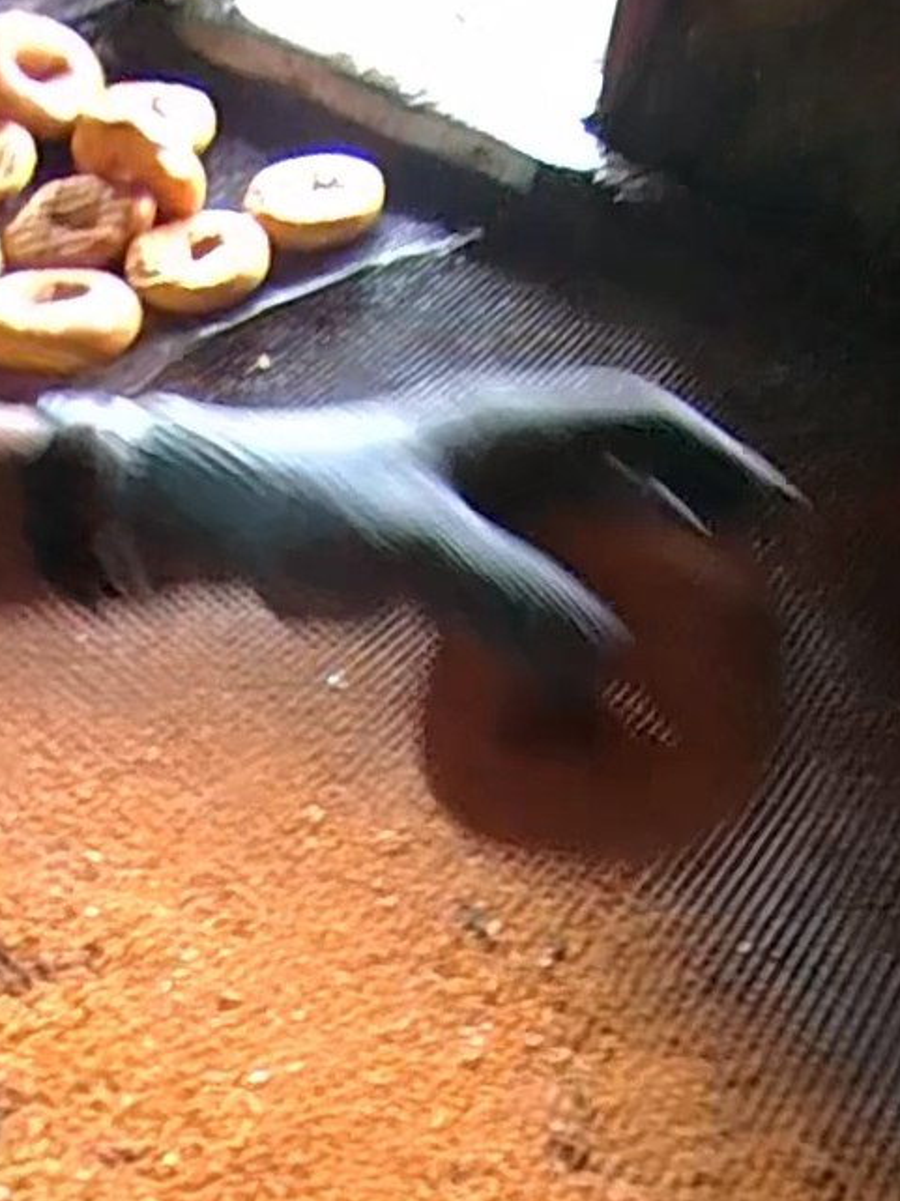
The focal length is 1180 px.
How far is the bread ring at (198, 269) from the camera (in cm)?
87.3
